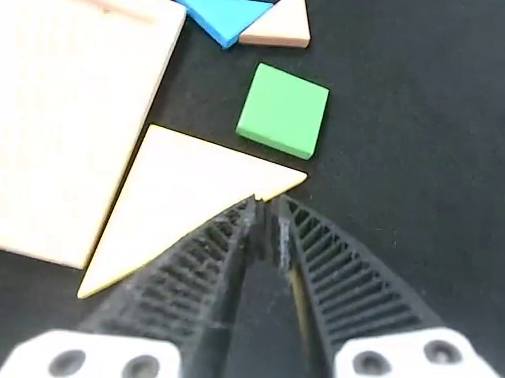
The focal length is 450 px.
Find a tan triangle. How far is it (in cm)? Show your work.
Location: (283, 23)
Edges: (269, 10), (300, 47)
Span in the image = √((300 − 269)² + (47 − 10)²) = 48 px
True span ≈ 2.3 cm
Depth = focal length × true span ÷ span in the image = 450 × 2.3 ÷ 48 = 21.6 cm
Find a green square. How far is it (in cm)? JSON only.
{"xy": [283, 110], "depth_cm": 19.5}
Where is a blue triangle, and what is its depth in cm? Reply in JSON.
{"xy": [221, 12], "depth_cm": 20.7}
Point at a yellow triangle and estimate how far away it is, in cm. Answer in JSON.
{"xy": [181, 192], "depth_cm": 18.1}
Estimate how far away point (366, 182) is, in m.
0.204
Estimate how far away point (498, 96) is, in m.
0.242
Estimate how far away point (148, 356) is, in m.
0.073
